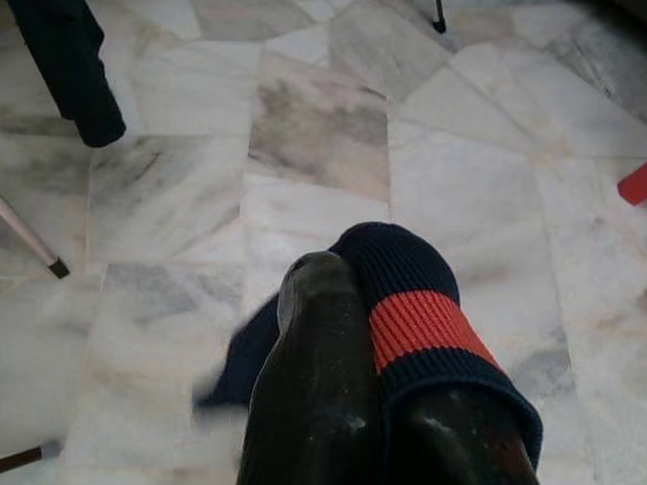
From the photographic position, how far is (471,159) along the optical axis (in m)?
1.021

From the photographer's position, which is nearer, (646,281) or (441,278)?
(441,278)

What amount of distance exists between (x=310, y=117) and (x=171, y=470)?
2.437 feet

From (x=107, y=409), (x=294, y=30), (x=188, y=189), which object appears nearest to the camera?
(x=107, y=409)

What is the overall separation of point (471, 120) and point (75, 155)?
0.862 metres

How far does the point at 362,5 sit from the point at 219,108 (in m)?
0.496

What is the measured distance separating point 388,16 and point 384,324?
1.304 metres

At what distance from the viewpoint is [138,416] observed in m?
0.766

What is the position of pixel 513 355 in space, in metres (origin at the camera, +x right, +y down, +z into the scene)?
(0.340, 0.203, 0.837)

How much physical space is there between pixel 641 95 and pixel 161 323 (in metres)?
1.202

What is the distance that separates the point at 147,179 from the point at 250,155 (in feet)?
0.708

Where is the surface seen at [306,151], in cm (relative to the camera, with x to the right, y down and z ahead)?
(-3.7, -19.6, 101.3)

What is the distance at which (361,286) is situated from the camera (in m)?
0.076

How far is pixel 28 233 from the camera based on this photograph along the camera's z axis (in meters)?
0.808

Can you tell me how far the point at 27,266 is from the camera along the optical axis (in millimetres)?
874

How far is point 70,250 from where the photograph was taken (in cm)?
89.0

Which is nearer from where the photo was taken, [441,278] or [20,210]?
[441,278]

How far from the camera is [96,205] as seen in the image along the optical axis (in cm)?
93.3

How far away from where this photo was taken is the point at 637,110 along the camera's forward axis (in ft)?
3.623

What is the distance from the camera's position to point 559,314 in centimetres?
87.6

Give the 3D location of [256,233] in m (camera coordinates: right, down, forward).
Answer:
(-0.130, -0.018, 0.919)

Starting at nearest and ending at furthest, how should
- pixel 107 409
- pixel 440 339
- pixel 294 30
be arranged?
pixel 440 339
pixel 107 409
pixel 294 30

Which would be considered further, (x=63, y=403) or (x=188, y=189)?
(x=188, y=189)
